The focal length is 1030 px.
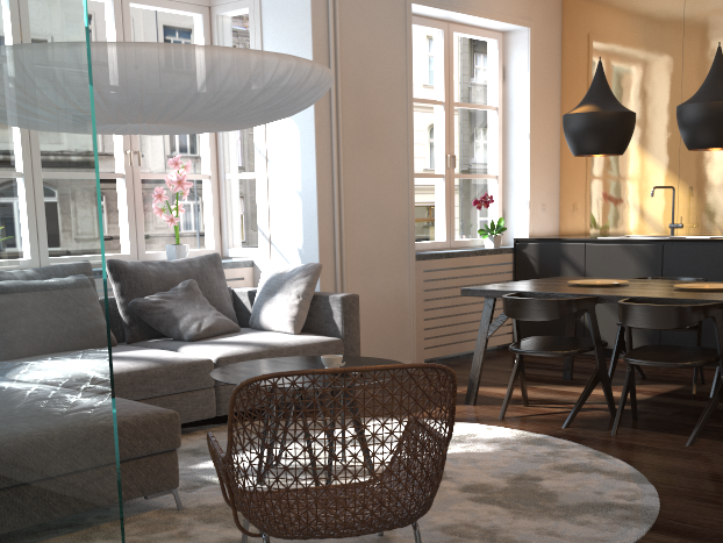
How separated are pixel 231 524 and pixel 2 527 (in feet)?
4.26

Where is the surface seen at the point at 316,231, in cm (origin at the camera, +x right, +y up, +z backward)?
(-28, 24, -661)

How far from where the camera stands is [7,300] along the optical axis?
239 centimetres

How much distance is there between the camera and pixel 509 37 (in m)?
8.38

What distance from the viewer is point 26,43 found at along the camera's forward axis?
2.24 m

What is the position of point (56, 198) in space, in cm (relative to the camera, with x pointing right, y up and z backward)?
(-64, 15, -221)

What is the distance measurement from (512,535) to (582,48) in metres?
5.79

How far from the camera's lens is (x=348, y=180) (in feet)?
22.3

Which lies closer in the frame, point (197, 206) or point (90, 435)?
point (90, 435)

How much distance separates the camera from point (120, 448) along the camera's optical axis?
12.1ft

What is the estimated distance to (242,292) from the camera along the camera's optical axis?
6.55 meters

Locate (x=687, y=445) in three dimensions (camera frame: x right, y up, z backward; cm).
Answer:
(155, -83, -479)

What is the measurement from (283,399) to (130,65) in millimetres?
1542

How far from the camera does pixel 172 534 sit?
3.62 metres

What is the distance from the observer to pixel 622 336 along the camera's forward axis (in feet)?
21.4

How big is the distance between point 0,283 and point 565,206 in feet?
22.2

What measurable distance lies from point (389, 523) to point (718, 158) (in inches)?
222

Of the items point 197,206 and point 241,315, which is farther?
point 197,206

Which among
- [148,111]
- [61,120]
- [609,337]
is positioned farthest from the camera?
[609,337]

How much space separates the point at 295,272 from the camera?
6.09 metres

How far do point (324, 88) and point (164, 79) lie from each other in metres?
0.75

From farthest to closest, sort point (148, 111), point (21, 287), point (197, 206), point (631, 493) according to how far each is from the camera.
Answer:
point (197, 206) → point (631, 493) → point (148, 111) → point (21, 287)

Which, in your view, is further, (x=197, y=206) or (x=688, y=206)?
(x=197, y=206)
